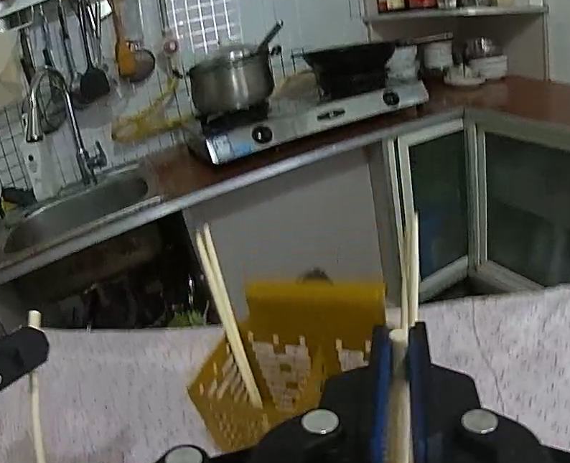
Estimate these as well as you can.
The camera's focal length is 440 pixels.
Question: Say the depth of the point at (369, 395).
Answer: The point at (369, 395) is at a depth of 8.9 centimetres.

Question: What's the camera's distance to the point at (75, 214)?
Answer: As far as I can tell, the point at (75, 214) is 113.9 centimetres from the camera.

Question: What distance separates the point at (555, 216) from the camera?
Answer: From the viewpoint of this photo, the point at (555, 216) is 116.5 centimetres away.

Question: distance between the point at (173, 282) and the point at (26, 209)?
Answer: The actual distance between the point at (173, 282) and the point at (26, 209) is close to 57.7 centimetres.

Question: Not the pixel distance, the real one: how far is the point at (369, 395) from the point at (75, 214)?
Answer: The actual distance between the point at (369, 395) and the point at (75, 214) is close to 121.7 centimetres.

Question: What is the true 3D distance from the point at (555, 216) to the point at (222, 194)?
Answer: The estimated distance from the point at (222, 194) to the point at (555, 216) is 97.8 centimetres.

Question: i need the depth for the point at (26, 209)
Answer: From where the picture was taken, the point at (26, 209) is about 125.5 centimetres away.

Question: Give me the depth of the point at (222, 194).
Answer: The picture puts the point at (222, 194) at a depth of 113.1 centimetres.

